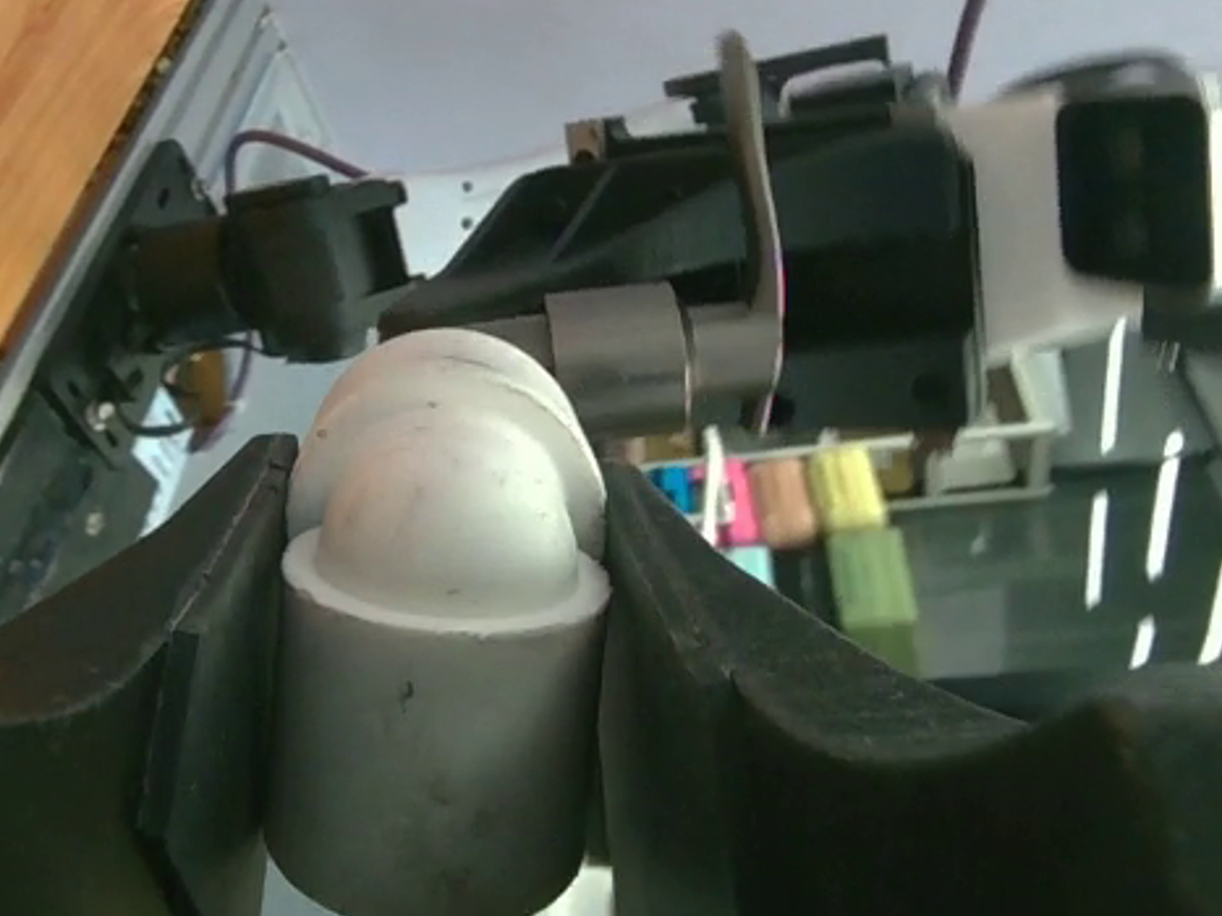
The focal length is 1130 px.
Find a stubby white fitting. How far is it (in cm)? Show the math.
Position in the image: (451, 495)
Edges: (284, 621), (600, 643)
Apparent span = √((600 − 284)² + (643 − 621)²) = 317 px
Actual span ≈ 3.0 cm
Depth = focal length × actual span ÷ apparent span = 1130 × 3.0 ÷ 317 = 10.7 cm
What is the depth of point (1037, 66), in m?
0.784
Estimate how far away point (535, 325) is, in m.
0.226
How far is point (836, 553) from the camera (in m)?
4.033
